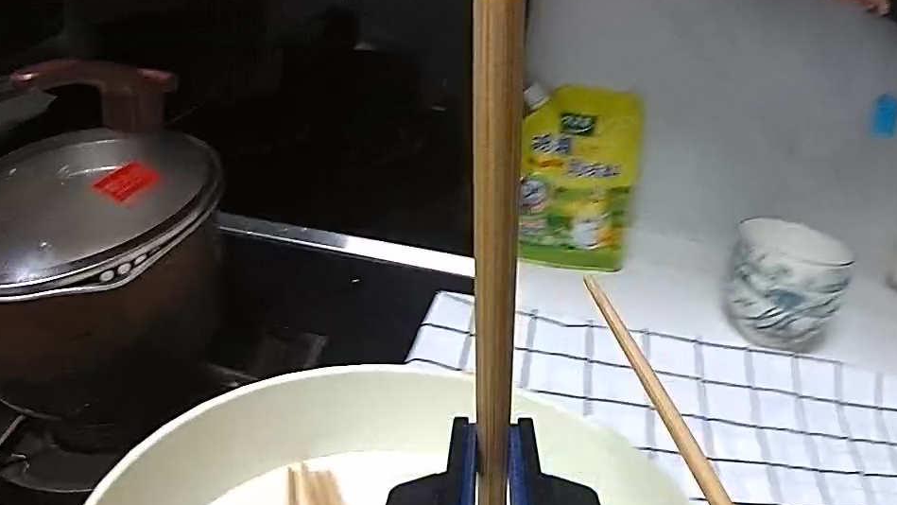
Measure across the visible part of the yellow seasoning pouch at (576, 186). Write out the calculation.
Real size ~ 17.6 cm
Opposite edges: (569, 267), (586, 87)
Size in the image = sqrt((586 - 569)**2 + (267 - 87)**2) = 181 px
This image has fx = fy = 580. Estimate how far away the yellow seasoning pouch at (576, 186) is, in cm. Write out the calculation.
Depth = focal length * real size / size in the image = 580 * 17.6 / 181 = 56.4 cm
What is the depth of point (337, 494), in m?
0.28
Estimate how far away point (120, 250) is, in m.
0.22
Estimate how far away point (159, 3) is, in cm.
43.3
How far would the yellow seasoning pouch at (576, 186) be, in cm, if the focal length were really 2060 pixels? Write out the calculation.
Depth = focal length * real size / size in the image = 2060 * 17.6 / 181 = 200.3 cm
